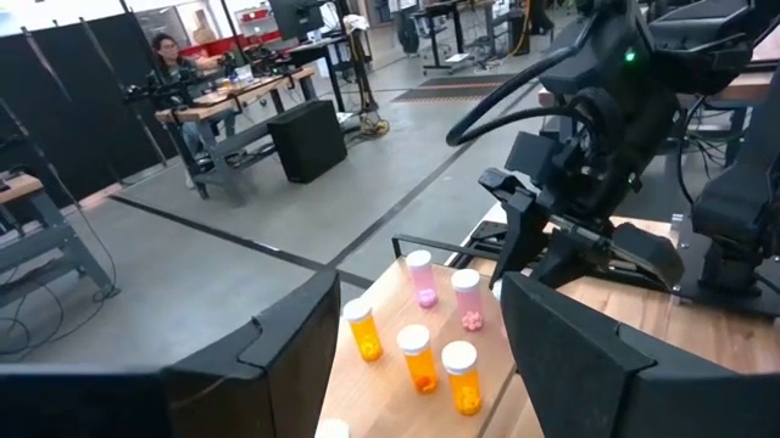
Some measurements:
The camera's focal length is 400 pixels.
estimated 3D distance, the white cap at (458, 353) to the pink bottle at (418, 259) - 6 inches
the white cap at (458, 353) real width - 1 inch
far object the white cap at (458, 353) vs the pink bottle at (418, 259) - the pink bottle
